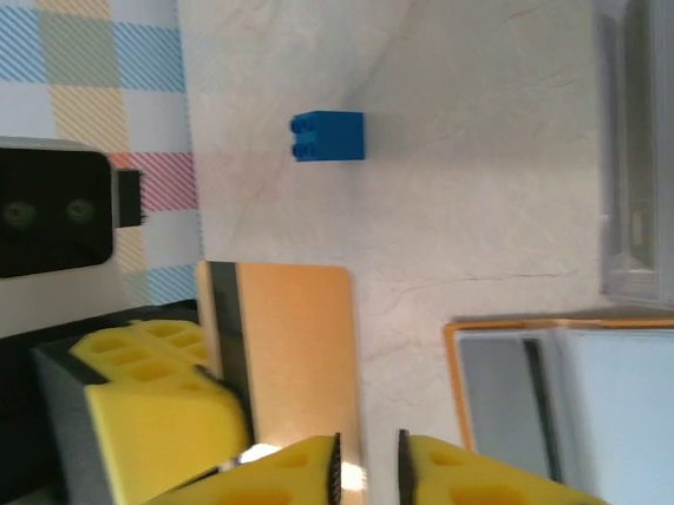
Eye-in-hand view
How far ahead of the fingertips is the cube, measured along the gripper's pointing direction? Around 0.248 m to go.
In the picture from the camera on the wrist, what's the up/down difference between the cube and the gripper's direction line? Offset is 0.027 m up.
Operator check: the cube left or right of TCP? The answer is left.
